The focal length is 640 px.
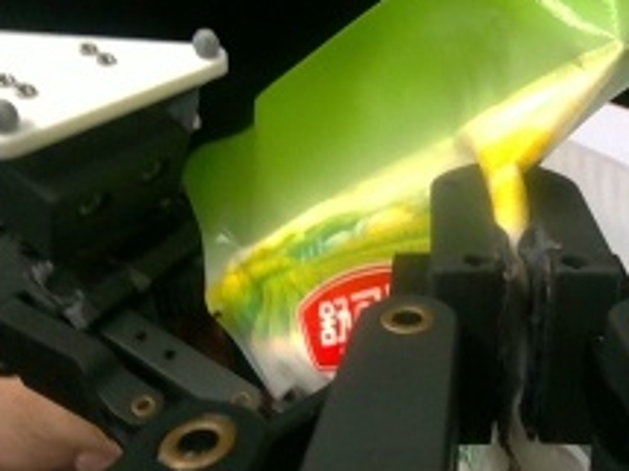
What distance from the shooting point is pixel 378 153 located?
132 millimetres

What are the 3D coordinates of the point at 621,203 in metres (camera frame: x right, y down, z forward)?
(0.187, -0.019, 0.362)

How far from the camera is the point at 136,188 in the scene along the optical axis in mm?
194

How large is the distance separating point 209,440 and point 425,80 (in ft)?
0.277

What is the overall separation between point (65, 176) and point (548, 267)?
5.40 inches

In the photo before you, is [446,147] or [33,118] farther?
[33,118]

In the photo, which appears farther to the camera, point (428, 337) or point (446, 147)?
point (446, 147)

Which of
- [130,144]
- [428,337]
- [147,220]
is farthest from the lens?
[147,220]

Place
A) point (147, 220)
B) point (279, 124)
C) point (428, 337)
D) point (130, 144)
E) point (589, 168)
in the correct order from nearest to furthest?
point (428, 337)
point (279, 124)
point (130, 144)
point (147, 220)
point (589, 168)

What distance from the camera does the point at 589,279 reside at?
6.9 cm

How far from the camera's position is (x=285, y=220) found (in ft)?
0.495

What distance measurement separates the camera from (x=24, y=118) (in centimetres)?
16.1

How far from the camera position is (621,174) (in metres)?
0.357

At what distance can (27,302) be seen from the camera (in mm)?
190

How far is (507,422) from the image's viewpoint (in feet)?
0.263

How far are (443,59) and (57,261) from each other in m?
0.124

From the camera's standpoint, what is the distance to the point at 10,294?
18.8 cm

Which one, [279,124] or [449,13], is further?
[279,124]

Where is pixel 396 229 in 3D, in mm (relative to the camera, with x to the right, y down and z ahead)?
(16, -1, 124)

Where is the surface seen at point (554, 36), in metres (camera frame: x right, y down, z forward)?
(0.039, -0.033, 0.098)

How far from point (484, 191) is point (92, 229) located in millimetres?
130

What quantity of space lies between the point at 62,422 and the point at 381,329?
169 mm

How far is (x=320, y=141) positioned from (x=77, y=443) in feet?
0.425
